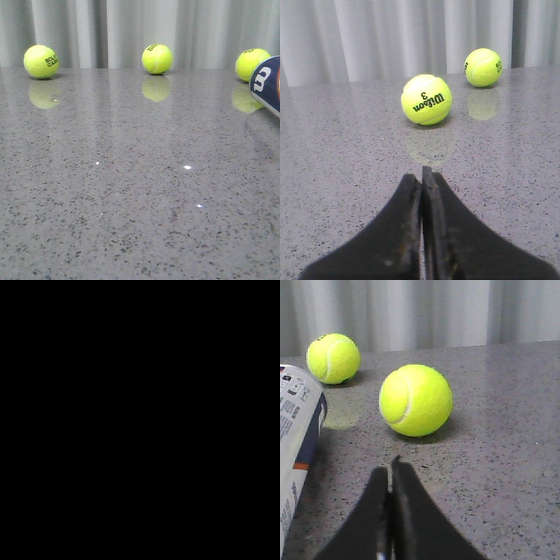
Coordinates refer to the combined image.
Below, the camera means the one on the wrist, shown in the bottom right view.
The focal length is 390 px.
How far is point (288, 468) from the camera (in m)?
0.230
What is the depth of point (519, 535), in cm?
24.1
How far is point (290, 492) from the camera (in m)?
0.221
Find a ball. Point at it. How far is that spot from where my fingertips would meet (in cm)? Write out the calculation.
Where the fingertips would meet: pixel (395, 494), depth ~ 11.7 cm
Ball: pixel (416, 401), depth ~ 33.3 cm
Forward = object depth - fingertip depth = 33.3 - 11.7 = 21.6 cm
Right of the fingertips ~ 2.3 cm
Down from the fingertips ~ -2.0 cm
Straight-line distance = sqrt(forward**2 + right**2 + down**2) = sqrt(21.6**2 + 2.3**2 + (-2.0)**2) = 21.8 cm
